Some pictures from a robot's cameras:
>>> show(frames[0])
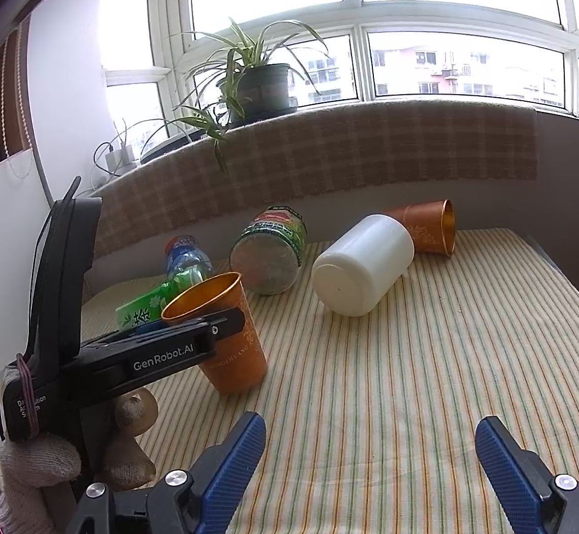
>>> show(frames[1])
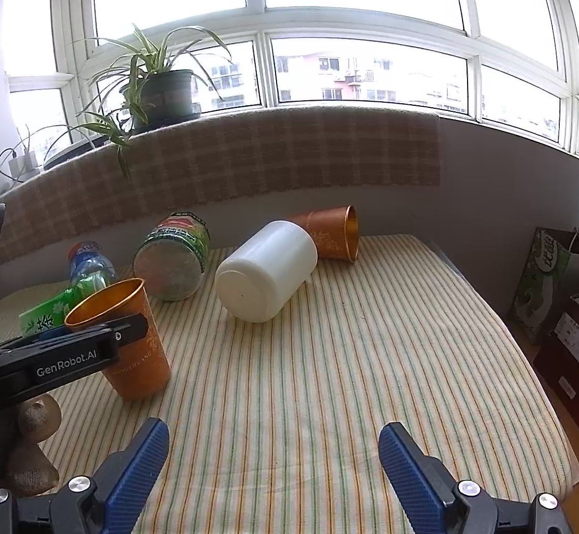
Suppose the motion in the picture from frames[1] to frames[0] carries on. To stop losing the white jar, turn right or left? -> Right
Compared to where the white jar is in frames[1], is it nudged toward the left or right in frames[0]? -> Right
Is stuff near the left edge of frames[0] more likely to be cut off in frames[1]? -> Yes
